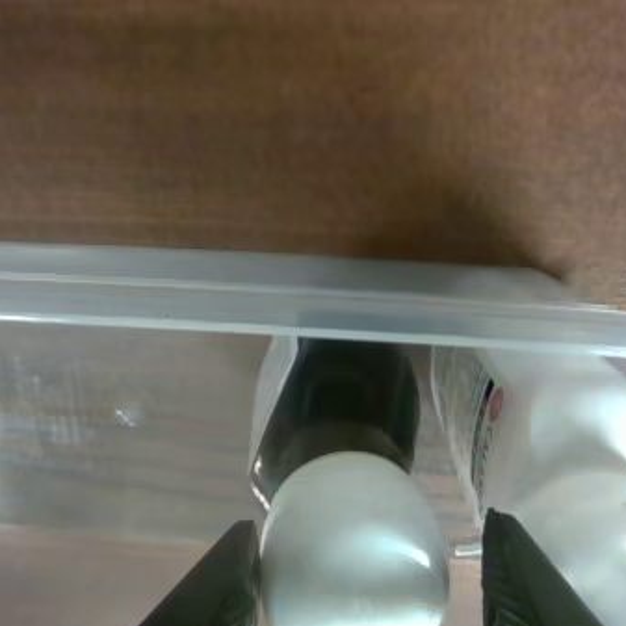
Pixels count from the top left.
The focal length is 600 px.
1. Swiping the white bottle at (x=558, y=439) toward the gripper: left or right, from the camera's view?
left
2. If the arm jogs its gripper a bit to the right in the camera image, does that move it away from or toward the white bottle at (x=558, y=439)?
toward
